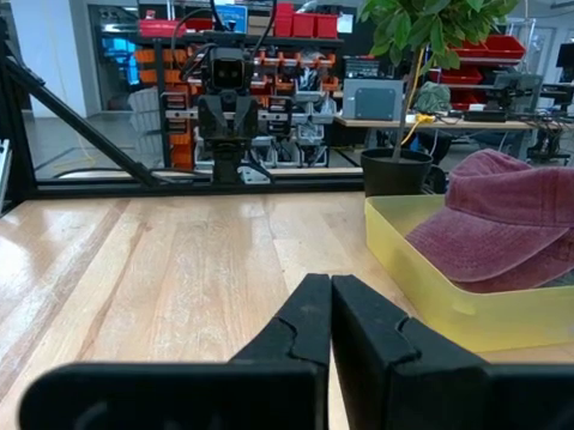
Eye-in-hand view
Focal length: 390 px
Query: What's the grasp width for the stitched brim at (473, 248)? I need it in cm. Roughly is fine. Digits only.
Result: 6
